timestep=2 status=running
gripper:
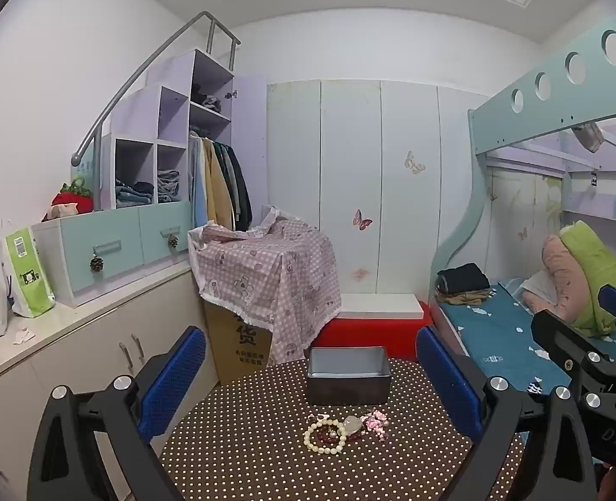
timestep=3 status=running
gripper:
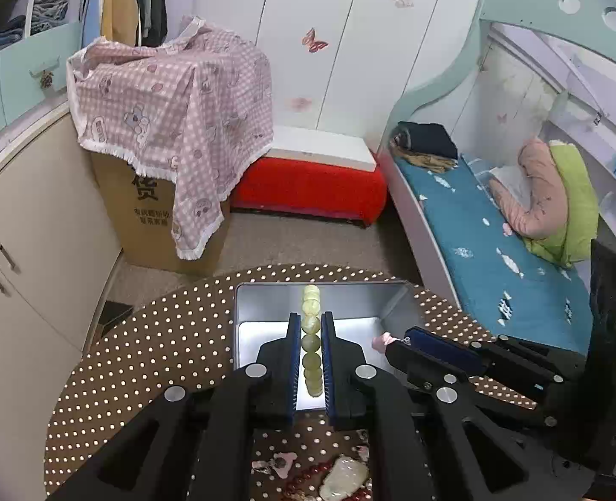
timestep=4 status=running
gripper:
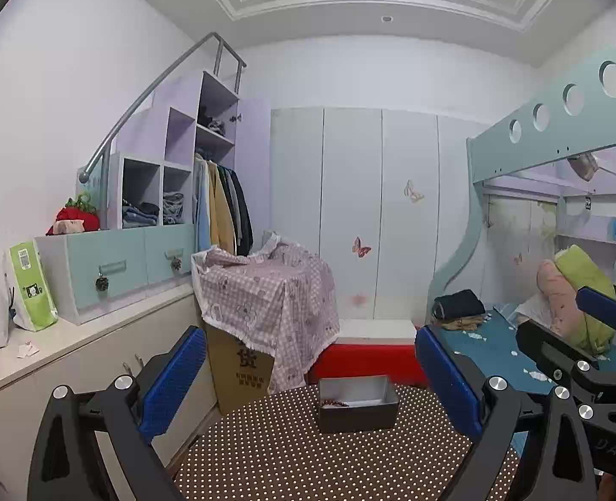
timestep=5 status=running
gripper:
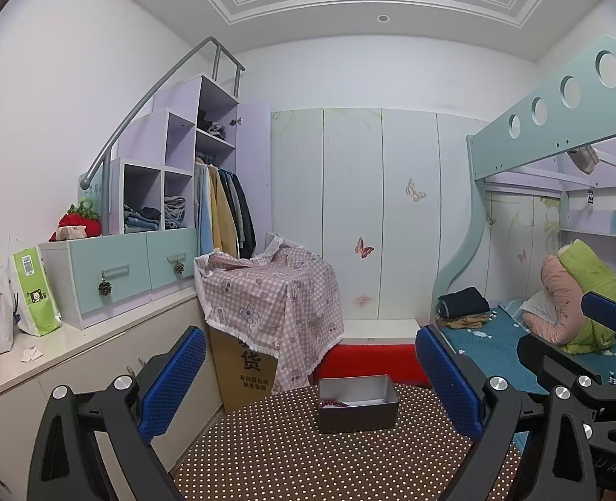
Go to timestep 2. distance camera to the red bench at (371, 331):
1.46m
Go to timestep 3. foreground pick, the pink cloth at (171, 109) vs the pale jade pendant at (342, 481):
The pale jade pendant
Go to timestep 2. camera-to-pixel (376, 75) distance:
1.49m
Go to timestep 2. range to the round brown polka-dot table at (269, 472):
0.27m
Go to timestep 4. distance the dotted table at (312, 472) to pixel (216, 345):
1.01m
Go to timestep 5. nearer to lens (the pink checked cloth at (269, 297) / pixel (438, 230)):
The pink checked cloth at (269, 297)
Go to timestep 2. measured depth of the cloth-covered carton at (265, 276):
1.04m
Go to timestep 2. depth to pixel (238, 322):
1.18m
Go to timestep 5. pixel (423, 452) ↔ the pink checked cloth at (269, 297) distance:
0.84m
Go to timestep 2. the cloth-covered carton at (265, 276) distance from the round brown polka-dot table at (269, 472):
0.81m
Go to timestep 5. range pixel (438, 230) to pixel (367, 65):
1.33m
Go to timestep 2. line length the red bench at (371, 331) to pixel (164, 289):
1.13m
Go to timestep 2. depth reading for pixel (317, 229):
1.78m
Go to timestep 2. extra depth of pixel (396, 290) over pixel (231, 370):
0.50m
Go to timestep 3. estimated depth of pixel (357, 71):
1.12m
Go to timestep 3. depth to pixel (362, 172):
1.20m
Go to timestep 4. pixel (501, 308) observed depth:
1.52m
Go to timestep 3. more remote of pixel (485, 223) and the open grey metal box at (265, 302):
Pixel (485, 223)
